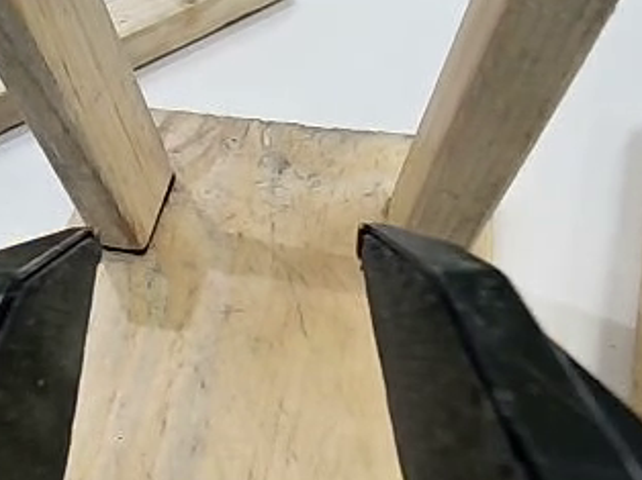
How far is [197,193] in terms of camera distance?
21.2 centimetres

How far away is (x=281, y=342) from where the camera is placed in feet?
0.594

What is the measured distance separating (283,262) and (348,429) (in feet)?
0.178

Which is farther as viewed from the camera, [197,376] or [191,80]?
[191,80]

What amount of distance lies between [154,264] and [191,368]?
0.039m

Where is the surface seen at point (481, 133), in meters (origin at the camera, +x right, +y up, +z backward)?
(0.034, 0.023, -0.138)

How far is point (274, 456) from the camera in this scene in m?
0.164

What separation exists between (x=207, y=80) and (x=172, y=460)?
0.179 m

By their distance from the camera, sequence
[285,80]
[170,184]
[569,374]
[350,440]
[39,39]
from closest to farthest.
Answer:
1. [569,374]
2. [39,39]
3. [350,440]
4. [170,184]
5. [285,80]

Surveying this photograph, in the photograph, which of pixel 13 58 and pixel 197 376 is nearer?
pixel 13 58

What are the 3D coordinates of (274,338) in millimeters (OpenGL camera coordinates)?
(-14, -28, -182)

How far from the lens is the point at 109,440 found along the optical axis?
0.165 metres

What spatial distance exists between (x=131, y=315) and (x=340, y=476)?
0.249 feet

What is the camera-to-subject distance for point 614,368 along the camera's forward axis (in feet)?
0.668

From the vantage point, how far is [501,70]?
12.3 centimetres

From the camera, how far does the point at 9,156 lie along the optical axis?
25.6cm

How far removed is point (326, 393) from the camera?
0.568 feet

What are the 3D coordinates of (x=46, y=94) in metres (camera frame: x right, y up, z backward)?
(-0.066, 0.035, -0.140)

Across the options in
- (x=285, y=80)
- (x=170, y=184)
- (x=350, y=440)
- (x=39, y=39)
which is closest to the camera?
(x=39, y=39)

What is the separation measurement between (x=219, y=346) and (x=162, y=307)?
0.074ft

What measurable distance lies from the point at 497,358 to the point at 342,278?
0.127 meters

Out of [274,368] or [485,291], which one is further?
[274,368]

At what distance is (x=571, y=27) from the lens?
11.4 cm
